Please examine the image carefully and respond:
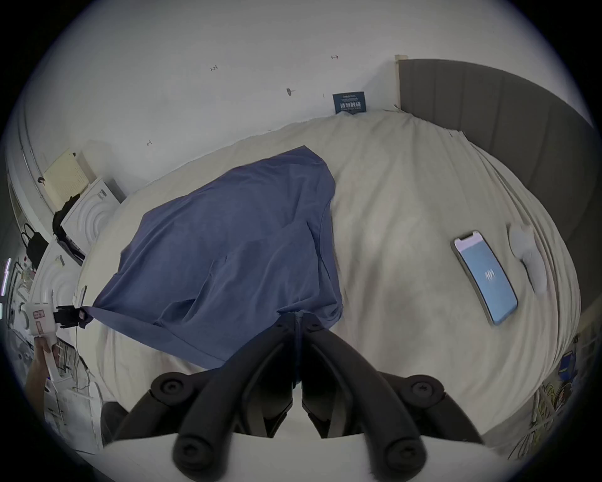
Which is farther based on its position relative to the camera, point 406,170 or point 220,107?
point 220,107

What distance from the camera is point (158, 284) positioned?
24.5cm

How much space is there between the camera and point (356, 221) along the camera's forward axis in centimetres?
27.7

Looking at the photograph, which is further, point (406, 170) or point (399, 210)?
point (406, 170)

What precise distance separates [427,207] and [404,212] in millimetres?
51

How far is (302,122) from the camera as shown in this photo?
0.731 m

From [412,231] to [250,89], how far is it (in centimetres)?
102.3

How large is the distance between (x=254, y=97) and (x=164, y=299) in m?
1.018

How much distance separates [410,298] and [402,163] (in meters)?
0.309

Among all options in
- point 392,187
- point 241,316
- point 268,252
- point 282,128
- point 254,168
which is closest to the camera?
point 241,316

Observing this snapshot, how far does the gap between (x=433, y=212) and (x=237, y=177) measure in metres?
0.424

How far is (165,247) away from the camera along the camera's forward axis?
29.7 centimetres

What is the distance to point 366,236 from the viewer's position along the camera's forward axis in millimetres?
257

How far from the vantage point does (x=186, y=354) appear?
171mm

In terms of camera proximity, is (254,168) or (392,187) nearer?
(392,187)

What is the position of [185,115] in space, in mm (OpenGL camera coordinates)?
(-690, 753, -742)

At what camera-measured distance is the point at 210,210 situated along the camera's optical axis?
1.109 feet

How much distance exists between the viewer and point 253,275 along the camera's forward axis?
229mm

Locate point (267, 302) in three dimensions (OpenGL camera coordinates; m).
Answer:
(-0.040, -0.073, -0.203)

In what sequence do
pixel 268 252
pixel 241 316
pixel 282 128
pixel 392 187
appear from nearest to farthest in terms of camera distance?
1. pixel 241 316
2. pixel 268 252
3. pixel 392 187
4. pixel 282 128

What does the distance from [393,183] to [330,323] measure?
28.4 cm

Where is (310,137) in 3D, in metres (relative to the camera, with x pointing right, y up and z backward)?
(0.033, 0.357, -0.549)

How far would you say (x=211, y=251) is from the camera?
0.276 m
